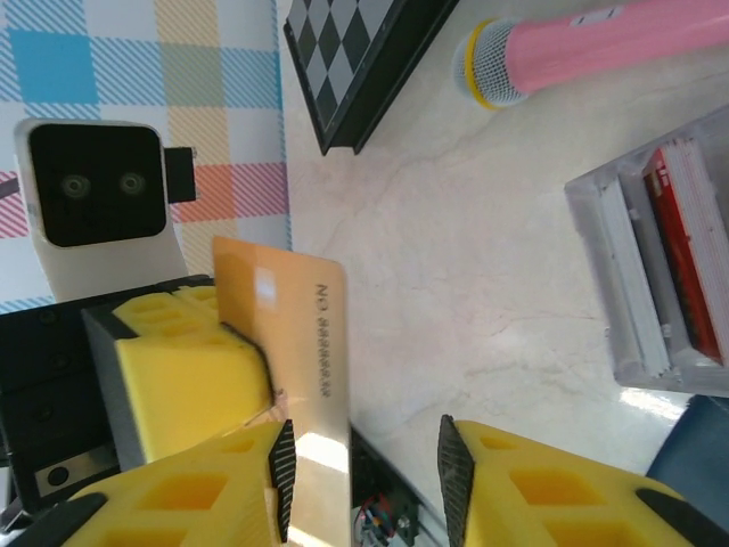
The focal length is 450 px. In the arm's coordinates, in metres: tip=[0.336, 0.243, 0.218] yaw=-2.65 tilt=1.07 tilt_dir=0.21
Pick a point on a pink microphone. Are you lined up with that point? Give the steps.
Pink microphone: pixel (592, 39)
Going straight down, the gripper lands at: (709, 325)
Offset right in the picture ≈ -0.076 m
Offset up in the picture ≈ 0.119 m
Picture right, in the arm's axes = (cos(yaw), sin(yaw)) = (cos(-2.65), sin(-2.65)) = (-0.882, -0.472)
Picture up, in the arm's axes = (-sin(yaw), cos(yaw)) = (0.472, -0.882)
Move = offset right · picture right + offset up · picture up = -0.076 · (-0.882, -0.472) + 0.119 · (0.472, -0.882) = (0.123, -0.069) m
New position = tip + move = (0.336, 0.243) + (0.123, -0.069) = (0.459, 0.174) m
Length of the move = √(0.123² + (-0.069)²) = 0.141 m
Lined up (within 0.02 m)? 0.141 ≥ 0.02, so no
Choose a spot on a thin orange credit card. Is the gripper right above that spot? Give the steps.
Thin orange credit card: pixel (287, 331)
Going straight down, the gripper lands at: (709, 325)
Offset right in the picture ≈ -0.020 m
Offset up in the picture ≈ 0.020 m
Picture right, in the arm's axes = (cos(yaw), sin(yaw)) = (cos(-2.65), sin(-2.65)) = (-0.882, -0.472)
Picture up, in the arm's axes = (-sin(yaw), cos(yaw)) = (0.472, -0.882)
Move = offset right · picture right + offset up · picture up = -0.020 · (-0.882, -0.472) + 0.020 · (0.472, -0.882) = (0.027, -0.008) m
New position = tip + move = (0.336, 0.243) + (0.027, -0.008) = (0.363, 0.235) m
Length of the move = √(0.027² + (-0.008)²) = 0.028 m
Lined up (within 0.02 m)? 0.028 ≥ 0.02, so no
